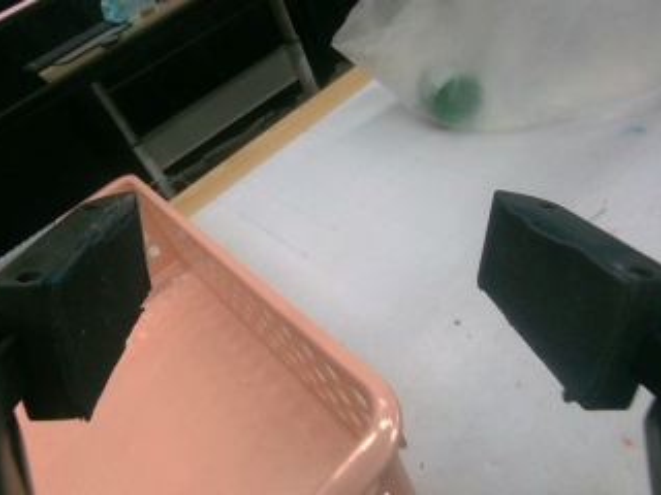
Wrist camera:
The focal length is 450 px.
i need the depth for the spot at pixel column 434, row 203
That's 31.4 cm.

Can you measure the spot at pixel column 484, row 36 to the spot at pixel column 286, row 104?
Roughly 172.0 cm in a straight line.

Which would the camera see as farther away: the spot at pixel column 424, row 407 or the spot at pixel column 240, row 81?
The farther one is the spot at pixel column 240, row 81.

distance from the spot at pixel column 424, row 407 to the spot at pixel column 465, row 244?
Just about 10.7 cm.

